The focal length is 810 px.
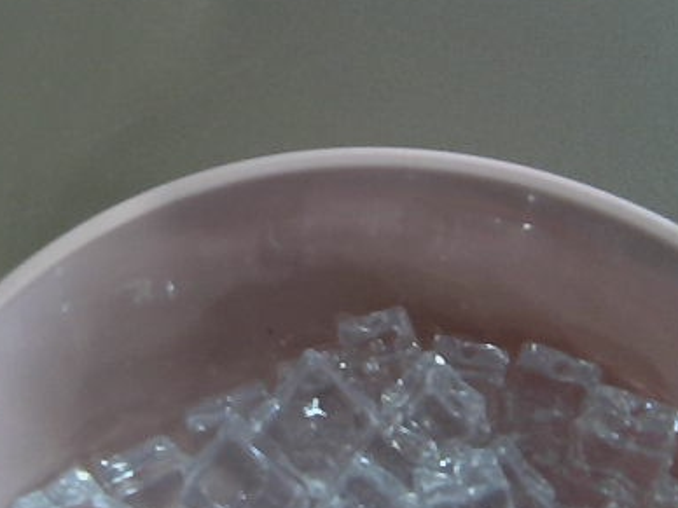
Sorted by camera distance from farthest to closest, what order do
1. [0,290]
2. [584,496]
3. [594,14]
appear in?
[594,14] → [584,496] → [0,290]

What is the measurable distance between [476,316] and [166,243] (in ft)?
0.283

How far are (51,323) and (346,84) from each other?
4.64 inches

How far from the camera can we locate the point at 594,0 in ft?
0.766

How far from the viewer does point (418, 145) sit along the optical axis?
23.5cm

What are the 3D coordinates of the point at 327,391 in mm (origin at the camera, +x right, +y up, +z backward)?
(-3, -33, -194)

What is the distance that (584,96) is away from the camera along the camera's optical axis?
0.766ft

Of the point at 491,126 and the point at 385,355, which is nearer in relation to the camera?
the point at 385,355

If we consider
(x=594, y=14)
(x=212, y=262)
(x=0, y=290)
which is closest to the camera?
(x=0, y=290)

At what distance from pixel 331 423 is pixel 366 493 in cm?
1.7

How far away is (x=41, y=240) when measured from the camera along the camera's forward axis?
0.787 feet

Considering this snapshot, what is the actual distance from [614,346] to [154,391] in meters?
0.112

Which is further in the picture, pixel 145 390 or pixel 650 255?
pixel 145 390

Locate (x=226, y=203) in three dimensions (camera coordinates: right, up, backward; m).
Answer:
(-0.020, 0.009, -0.145)

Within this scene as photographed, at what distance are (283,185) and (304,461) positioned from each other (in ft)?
0.252

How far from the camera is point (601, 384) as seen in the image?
195 millimetres

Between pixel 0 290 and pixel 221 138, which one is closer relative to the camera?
pixel 0 290

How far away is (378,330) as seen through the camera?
0.208m

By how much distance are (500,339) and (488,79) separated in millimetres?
77

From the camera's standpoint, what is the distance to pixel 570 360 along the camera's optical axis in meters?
0.197

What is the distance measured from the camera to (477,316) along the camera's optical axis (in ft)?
0.673

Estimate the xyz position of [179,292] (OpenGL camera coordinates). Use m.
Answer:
(-0.036, -0.009, -0.181)

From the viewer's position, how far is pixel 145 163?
23.9 cm
